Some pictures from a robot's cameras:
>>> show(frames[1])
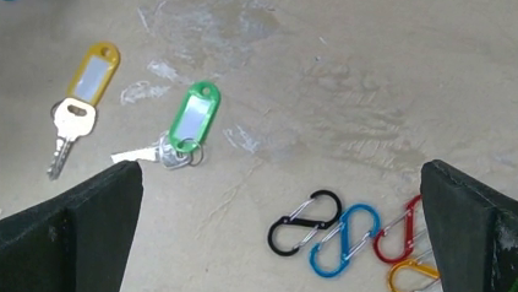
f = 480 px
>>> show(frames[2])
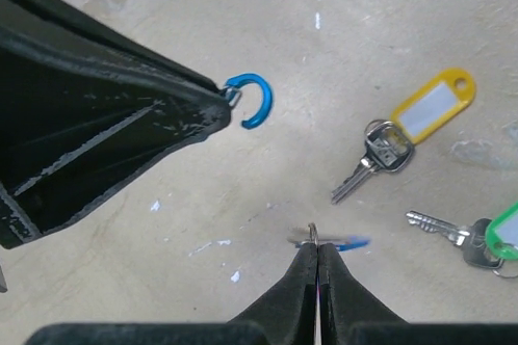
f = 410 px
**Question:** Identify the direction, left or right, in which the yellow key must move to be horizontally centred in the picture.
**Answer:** Left

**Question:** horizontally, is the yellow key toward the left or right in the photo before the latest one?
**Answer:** Left

